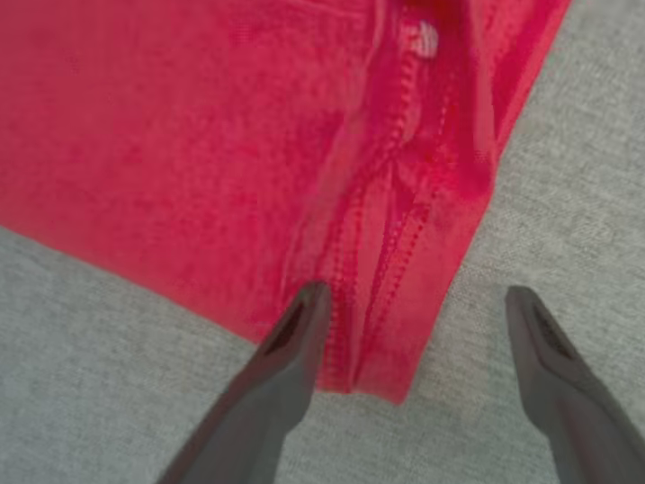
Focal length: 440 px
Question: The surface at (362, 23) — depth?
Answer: It's 4.2 inches away.

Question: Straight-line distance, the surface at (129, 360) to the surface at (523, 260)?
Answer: 4.4 inches or so.

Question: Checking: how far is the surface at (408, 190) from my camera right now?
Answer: The surface at (408, 190) sits about 4.1 inches away.

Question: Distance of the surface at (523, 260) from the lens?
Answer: Looks like 4.2 inches.

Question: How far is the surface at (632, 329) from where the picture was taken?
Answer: 4.0 inches.

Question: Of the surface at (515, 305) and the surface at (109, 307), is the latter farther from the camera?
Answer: yes

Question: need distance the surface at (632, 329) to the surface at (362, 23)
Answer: My estimate is 4.0 inches.

